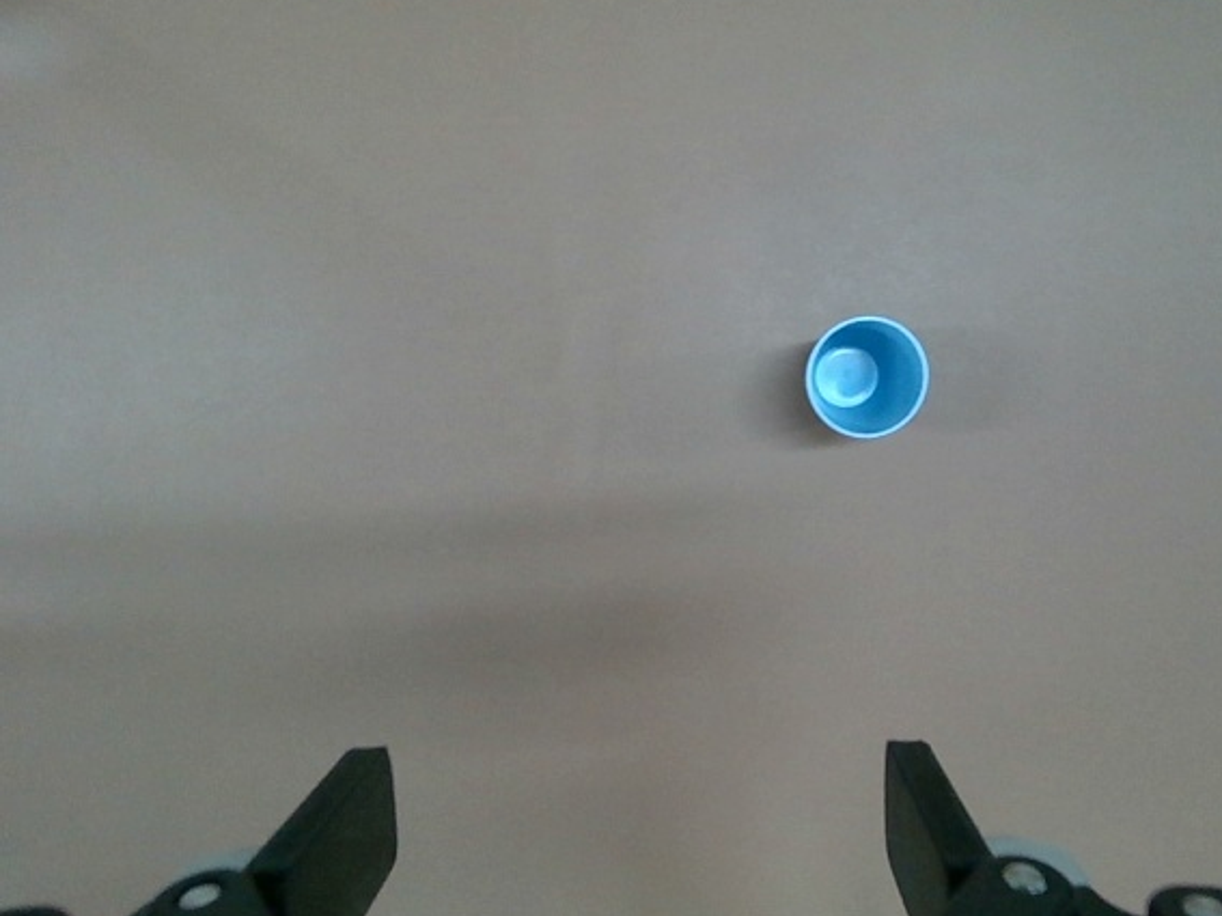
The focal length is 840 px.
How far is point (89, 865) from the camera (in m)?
0.730
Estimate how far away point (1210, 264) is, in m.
0.621
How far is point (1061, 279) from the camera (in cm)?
63.0
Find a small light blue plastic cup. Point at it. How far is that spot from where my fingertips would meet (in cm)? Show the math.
Where the fingertips would meet: at (640, 757), depth ≈ 16.4 cm
Small light blue plastic cup: at (869, 365), depth ≈ 63.0 cm
Forward = object depth − fingertip depth = 63.0 − 16.4 = 46.6 cm
Right of the fingertips ≈ 14.2 cm
Down from the fingertips ≈ -12.7 cm
Total distance = √(forward² + right² + down²) = √(46.6² + 14.2² + (-12.7)²) = 50.3 cm
